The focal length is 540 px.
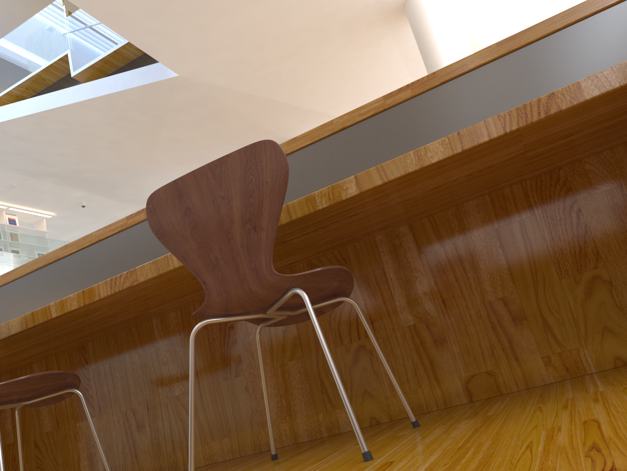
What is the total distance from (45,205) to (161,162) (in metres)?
3.26

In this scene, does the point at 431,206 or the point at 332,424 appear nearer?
the point at 431,206

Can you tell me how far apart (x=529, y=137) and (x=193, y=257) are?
817mm

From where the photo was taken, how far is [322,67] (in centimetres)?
597

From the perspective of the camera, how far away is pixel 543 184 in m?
1.56

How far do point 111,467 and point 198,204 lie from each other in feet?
4.45

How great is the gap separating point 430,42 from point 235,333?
378 centimetres

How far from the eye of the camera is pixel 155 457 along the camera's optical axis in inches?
78.1

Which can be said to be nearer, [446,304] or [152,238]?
[446,304]

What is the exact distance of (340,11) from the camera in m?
5.03

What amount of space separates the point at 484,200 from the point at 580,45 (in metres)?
0.54

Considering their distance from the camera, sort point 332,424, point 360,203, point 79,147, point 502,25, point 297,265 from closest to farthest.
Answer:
point 360,203 < point 332,424 < point 297,265 < point 502,25 < point 79,147

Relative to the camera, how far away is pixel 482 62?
1.73 metres

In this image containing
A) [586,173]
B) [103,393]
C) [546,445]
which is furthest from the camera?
[103,393]

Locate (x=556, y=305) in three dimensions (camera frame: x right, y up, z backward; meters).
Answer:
(0.67, -0.19, -1.50)

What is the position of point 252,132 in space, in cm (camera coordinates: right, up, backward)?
(-85, 143, -757)

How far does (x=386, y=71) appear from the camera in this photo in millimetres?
6279

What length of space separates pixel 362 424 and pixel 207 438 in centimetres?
58

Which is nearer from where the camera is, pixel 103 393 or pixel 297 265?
pixel 297 265

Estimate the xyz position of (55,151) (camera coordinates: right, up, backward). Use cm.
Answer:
(-378, 123, -795)

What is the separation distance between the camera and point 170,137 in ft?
24.7

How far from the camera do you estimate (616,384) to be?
1106mm

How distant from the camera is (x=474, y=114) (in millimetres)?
1722
